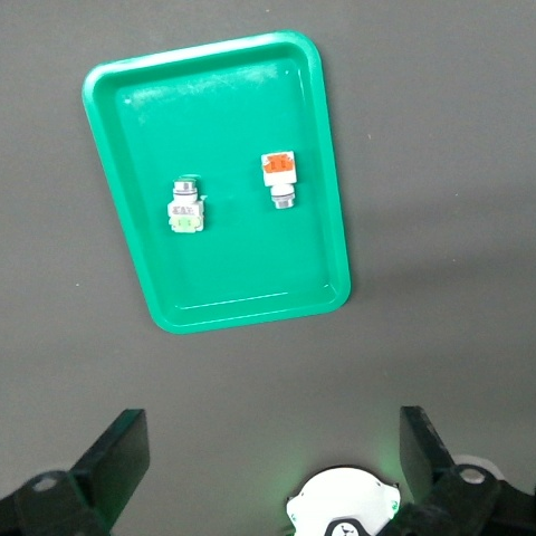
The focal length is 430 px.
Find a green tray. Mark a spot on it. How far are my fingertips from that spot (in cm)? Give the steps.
Where the fingertips would meet: pixel (275, 436), depth: about 16.4 cm
Green tray: pixel (199, 111), depth: about 50.2 cm
Ahead = object depth - fingertip depth = 50.2 - 16.4 = 33.8 cm
Right of the fingertips: about -11.0 cm
Down from the fingertips: about -25.0 cm
Distance = sqrt(ahead^2 + right^2 + down^2) = sqrt(33.8^2 + (-11.0)^2 + (-25.0)^2) = 43.5 cm
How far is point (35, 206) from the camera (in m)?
0.538
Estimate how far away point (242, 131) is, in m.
0.510
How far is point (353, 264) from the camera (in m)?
0.569
